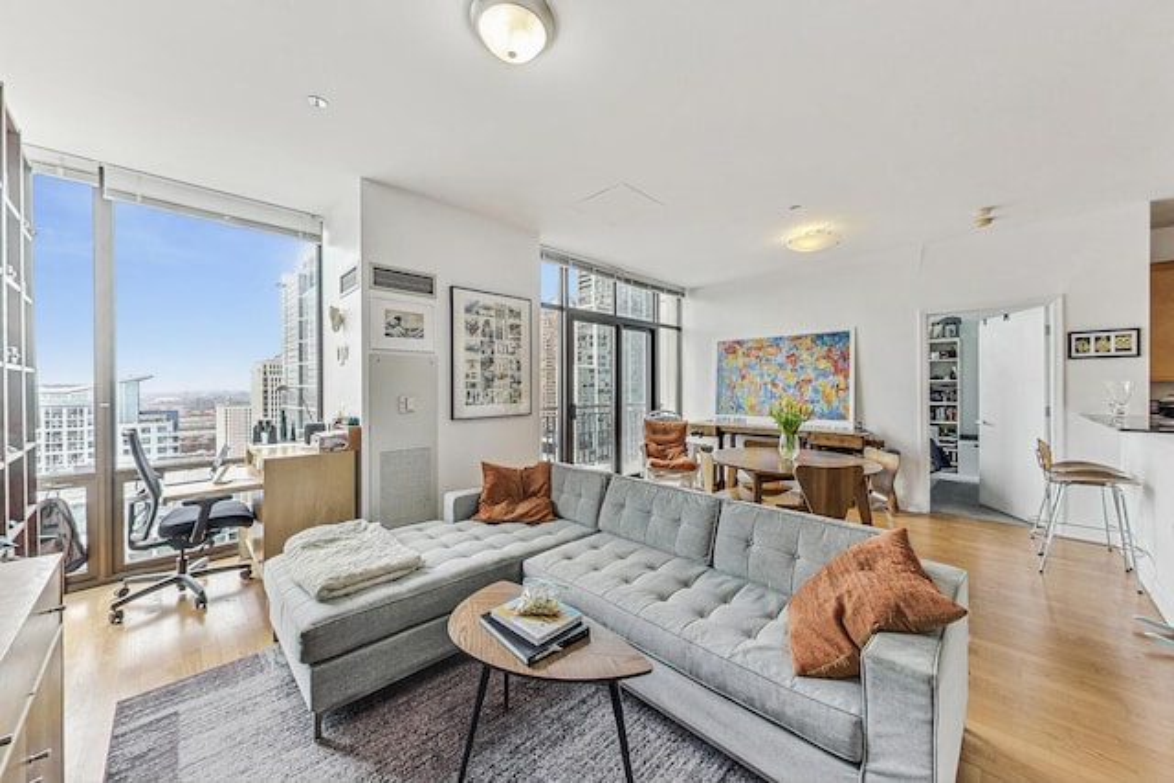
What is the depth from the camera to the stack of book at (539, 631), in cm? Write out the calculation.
Opposite edges: (483, 626), (589, 627)
True size across the view ~ 33.8 cm
Apparent size = sqrt((589 - 483)**2 + (627 - 626)**2) = 106 px
Focal length ~ 460 px
Distance = focal length * true size / apparent size = 460 * 33.8 / 106 = 146.7 cm
